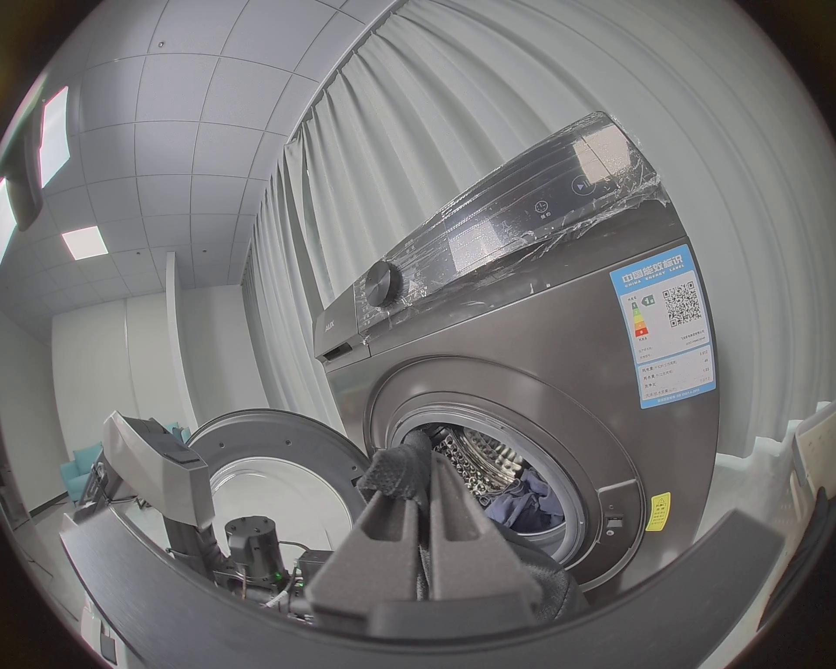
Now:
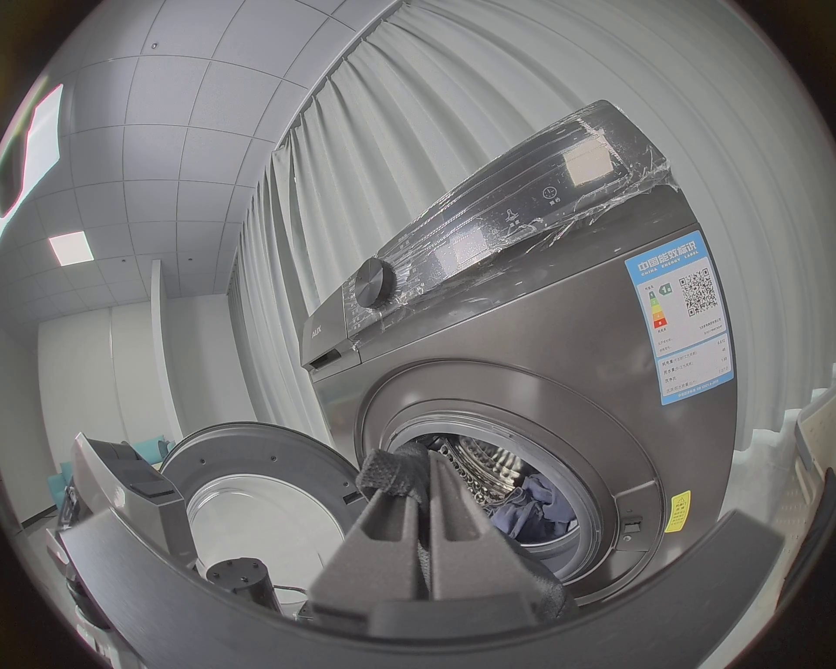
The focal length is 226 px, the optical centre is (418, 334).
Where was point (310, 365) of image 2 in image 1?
[323, 356]
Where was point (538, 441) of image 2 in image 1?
[530, 436]
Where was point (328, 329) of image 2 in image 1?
[341, 324]
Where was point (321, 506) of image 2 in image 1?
[331, 488]
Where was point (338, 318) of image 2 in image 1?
[350, 314]
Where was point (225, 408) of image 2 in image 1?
[239, 396]
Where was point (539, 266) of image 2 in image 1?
[530, 275]
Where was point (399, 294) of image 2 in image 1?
[405, 295]
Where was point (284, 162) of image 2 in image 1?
[296, 155]
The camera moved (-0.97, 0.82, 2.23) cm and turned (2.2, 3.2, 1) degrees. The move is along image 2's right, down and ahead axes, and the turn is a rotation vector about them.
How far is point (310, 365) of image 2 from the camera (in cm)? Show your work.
Same point in image 1: (323, 356)
Lens distortion: small
Corrected for the turn = (323, 356) rotated by (-2.2, -3.2, -1) degrees = (308, 367)
Parallax in x = 308 − 310 = -2 px, too small to triangulate
Depth by eye ≈ 41.3 cm
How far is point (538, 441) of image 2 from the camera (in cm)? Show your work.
Same point in image 1: (530, 436)
Lens distortion: too large to triangulate
Depth by eye ≈ 18.4 cm
